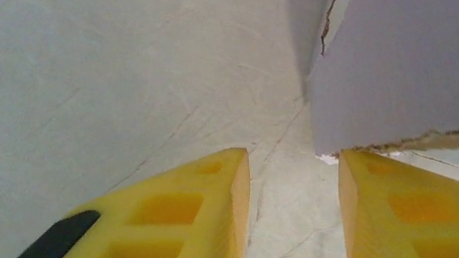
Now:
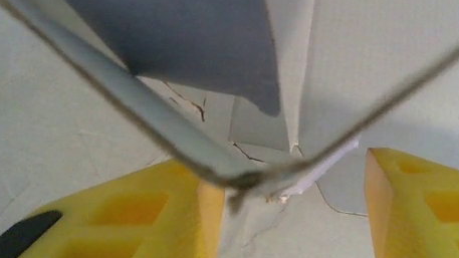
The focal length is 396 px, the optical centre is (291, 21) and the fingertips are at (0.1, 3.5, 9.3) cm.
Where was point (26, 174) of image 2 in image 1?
[198, 94]
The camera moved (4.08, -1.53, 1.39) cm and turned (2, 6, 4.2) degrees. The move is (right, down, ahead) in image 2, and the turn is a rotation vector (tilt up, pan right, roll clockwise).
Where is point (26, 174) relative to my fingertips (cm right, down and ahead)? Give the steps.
Match in image 1: (198, 94)
Lens distortion: small
With the camera's turn undone = (198, 94) rotated by (-2, -6, -4.2) degrees = (159, 119)
Disparity in x = 159 - 26 = 133 px
Pixels from centre = 159 - 291 = -132 px
Depth = (focal length × move right - pixels from centre × move ahead) / disparity = (396 × 4.08 - (-132) × 1.39) / 133 = (1615.68 - (-183.48)) / 133 = 1799.16 / 133 = 13.5 cm
Right of the camera ≈ -9.2 cm
Down from the camera ≈ 5.3 cm
Offset = (right, down, depth) - fingertips = (-9.2, 5.3, 13.5) - (0.1, 3.5, 9.3) = (-9.3, 1.8, 4.2) cm
Would the fingertips close on that exact spot? no
